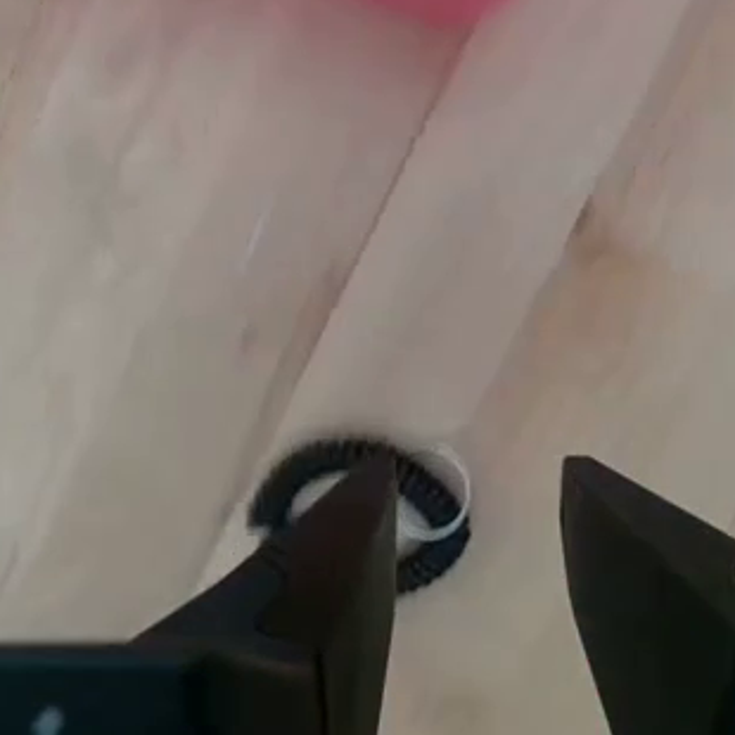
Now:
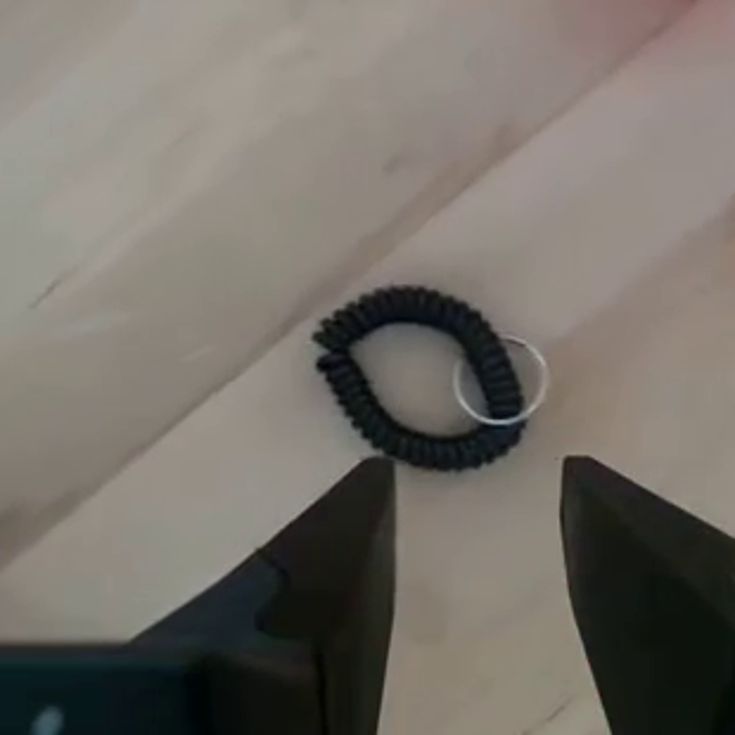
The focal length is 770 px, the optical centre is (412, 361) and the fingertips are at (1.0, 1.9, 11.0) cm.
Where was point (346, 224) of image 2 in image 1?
[231, 410]
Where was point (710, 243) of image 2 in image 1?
[561, 285]
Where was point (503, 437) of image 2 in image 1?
[450, 545]
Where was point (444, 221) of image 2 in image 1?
[314, 372]
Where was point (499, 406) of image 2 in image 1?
[436, 516]
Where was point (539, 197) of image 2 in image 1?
[388, 313]
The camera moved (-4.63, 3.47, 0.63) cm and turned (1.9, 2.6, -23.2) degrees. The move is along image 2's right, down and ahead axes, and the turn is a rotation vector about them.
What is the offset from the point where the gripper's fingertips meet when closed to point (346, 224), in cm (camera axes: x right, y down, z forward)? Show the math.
Same point in image 1: (231, 410)
Lens distortion: small
Without the rotation = (231, 410) rotated by (-1.9, -2.6, 23.2) degrees = (185, 352)
Disparity in x = 185 - 346 = -161 px
Pixels from centre = 185 - 412 = -227 px
Depth = (focal length * move right - pixels from centre * move ahead) / disparity = (770 * (-4.63) - (-227) * 0.63) / (-161) = (-3565.1 - (-143.01)) / (-161) = -3422.09 / (-161) = 21.3 cm
Right of the camera = (x - centre x) * depth / focal length = (346 - 412) * 21.3 / 770 = -1.8 cm
Down from the camera = (y - centre y) * depth / focal length = (224 - 361) * 21.3 / 770 = -3.8 cm
Offset = (right, down, depth) - fingertips = (-1.8, -3.8, 21.3) - (1.0, 1.9, 11.0) = (-2.8, -5.7, 10.3) cm
Is that point where the fingertips would close? no
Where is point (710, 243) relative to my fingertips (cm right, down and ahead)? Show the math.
Same point in image 1: (561, 285)
Lens distortion: small
Without the rotation = (561, 285) rotated by (-1.9, -2.6, 23.2) degrees = (538, 368)
Disparity in x = 538 - 710 = -172 px
Pixels from centre = 538 - 412 = 126 px
Depth = (focal length * move right - pixels from centre * move ahead) / disparity = (770 * (-4.63) - 126 * 0.63) / (-172) = (-3565.1 - 79.38) / (-172) = -3644.48 / (-172) = 21.2 cm
Right of the camera = (x - centre x) * depth / focal length = (710 - 412) * 21.2 / 770 = 8.2 cm
Down from the camera = (y - centre y) * depth / focal length = (243 - 361) * 21.2 / 770 = -3.2 cm
Offset = (right, down, depth) - fingertips = (8.2, -3.2, 21.2) - (1.0, 1.9, 11.0) = (7.2, -5.1, 10.2) cm
Is that point where the fingertips would close? no
